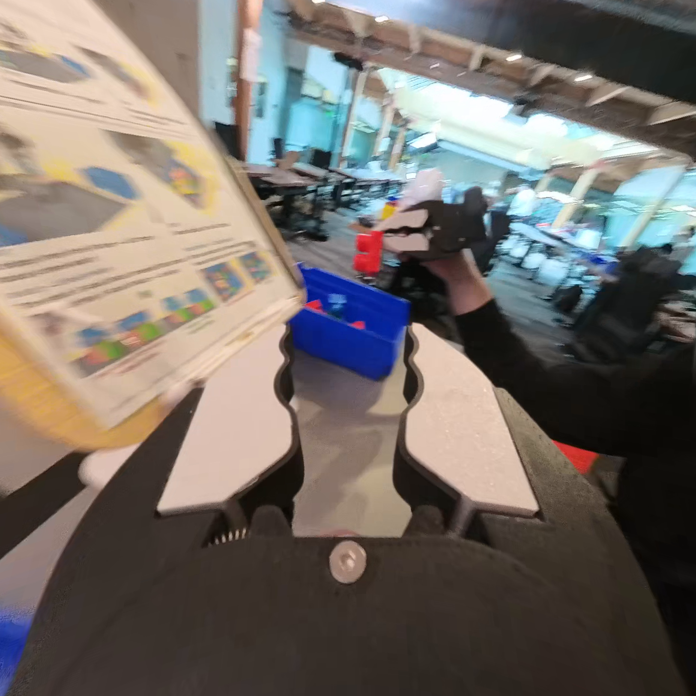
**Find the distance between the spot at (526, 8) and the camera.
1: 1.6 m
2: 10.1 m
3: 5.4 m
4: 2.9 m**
4: 2.9 m

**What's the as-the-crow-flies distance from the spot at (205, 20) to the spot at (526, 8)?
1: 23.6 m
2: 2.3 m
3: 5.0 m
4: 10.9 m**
3: 5.0 m

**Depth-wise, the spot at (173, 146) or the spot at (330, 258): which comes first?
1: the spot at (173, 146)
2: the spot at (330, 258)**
1: the spot at (173, 146)

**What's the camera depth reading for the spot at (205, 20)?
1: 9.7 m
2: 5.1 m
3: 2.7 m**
2: 5.1 m

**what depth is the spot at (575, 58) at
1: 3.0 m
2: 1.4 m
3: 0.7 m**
1: 3.0 m

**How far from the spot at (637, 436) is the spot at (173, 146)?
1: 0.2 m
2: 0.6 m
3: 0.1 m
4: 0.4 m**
2: 0.6 m

